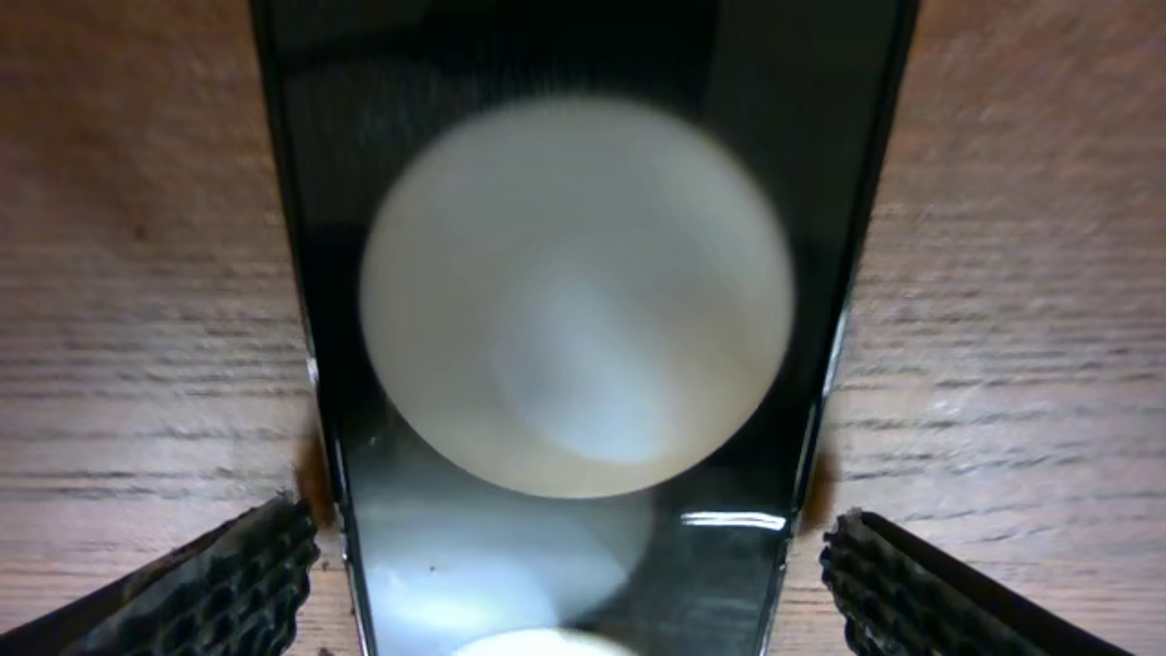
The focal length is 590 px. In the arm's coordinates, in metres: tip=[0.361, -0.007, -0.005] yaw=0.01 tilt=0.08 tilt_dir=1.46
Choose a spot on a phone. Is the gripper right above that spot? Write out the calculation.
Phone: pixel (645, 567)
Going straight down, the gripper lands at: (578, 538)
Offset right in the image ≈ 0.012 m
Offset up in the image ≈ -0.007 m
Image right, in the arm's axes = (cos(yaw), sin(yaw)) = (cos(0.01), sin(0.01)) = (1.000, 0.010)
Image up, in the arm's axes = (-sin(yaw), cos(yaw)) = (-0.010, 1.000)
Move = offset right · image right + offset up · image up = 0.012 · (1.000, 0.010) + (-0.007) · (-0.010, 1.000) = (0.012, -0.007) m
Goal = tip + move = (0.361, -0.007) + (0.012, -0.007) = (0.373, -0.014) m
Distance to move = √(0.012² + (-0.007)²) = 0.014 m
Lined up (within 0.02 m)? 0.014 < 0.02, so yes
